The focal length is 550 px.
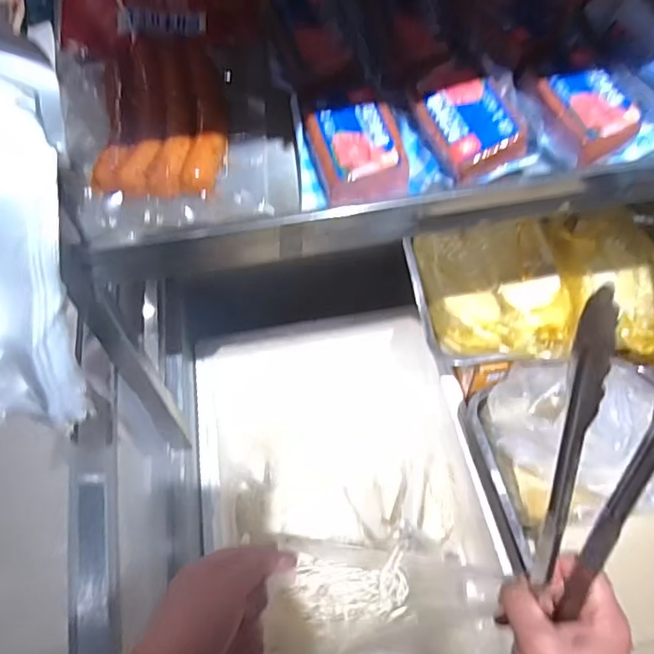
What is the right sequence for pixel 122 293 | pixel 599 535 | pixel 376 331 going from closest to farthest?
pixel 599 535 < pixel 122 293 < pixel 376 331

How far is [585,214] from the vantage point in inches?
32.41

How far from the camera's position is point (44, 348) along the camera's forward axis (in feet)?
1.025

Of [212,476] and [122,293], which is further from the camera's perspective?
[212,476]

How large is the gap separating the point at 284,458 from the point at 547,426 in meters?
0.467

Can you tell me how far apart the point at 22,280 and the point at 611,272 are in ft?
2.438

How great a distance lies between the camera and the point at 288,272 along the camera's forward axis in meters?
0.947

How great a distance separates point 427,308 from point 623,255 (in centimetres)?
30.3

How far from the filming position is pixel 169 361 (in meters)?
0.815

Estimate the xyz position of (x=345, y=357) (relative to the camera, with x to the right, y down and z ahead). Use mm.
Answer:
(33, 55, 996)

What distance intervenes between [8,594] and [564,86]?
1.641 m

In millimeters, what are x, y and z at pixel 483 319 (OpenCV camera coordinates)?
(220, -11, 775)

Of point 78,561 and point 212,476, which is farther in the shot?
point 212,476

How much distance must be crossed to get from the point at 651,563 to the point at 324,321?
0.595m

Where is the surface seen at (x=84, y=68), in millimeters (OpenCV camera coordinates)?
(-226, -241, 514)

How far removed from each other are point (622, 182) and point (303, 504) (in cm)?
69.0

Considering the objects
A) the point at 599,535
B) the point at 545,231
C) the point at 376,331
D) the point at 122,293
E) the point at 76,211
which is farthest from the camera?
the point at 376,331

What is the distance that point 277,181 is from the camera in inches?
18.99

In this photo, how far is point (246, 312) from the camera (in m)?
0.936

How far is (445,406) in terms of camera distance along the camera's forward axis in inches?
34.90

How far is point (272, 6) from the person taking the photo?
0.501m

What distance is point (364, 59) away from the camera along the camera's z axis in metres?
0.484

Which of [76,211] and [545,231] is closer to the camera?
[76,211]
